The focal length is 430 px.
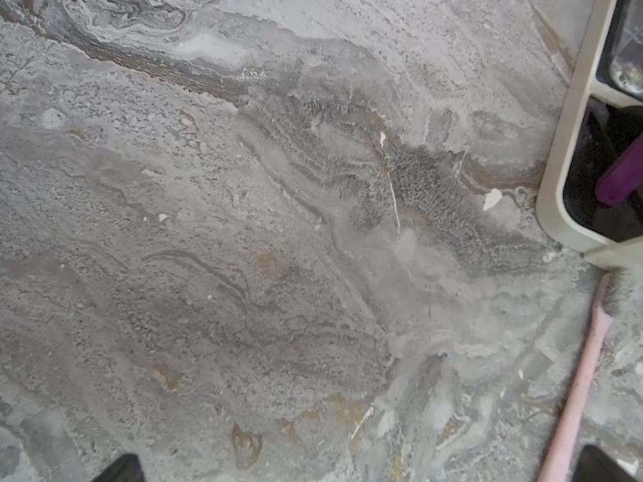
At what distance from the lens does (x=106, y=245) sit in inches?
8.07

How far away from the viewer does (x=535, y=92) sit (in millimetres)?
221

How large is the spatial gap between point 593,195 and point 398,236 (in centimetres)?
9.6

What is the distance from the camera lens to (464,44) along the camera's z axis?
226 millimetres

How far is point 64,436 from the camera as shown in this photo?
190 millimetres

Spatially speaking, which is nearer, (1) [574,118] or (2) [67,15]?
(1) [574,118]

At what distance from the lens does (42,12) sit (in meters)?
0.23

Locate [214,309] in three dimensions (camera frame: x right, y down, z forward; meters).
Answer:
(-0.047, 0.028, 0.200)

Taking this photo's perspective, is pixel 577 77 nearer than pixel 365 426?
No

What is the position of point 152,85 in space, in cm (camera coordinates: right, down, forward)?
(-8.2, -7.2, 22.0)

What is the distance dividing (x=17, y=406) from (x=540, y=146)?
0.867 feet

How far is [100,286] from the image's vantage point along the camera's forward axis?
0.20 meters

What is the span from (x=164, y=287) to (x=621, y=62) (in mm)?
245

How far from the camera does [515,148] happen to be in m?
0.21

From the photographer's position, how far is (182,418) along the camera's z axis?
19.1 centimetres

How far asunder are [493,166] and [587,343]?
9.0cm

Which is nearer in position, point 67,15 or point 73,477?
point 73,477

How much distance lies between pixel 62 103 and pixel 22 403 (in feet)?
0.42

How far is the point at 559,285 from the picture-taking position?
0.20 meters

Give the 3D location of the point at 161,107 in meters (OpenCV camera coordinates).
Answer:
(-0.077, -0.062, 0.218)

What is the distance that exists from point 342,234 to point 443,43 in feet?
0.37
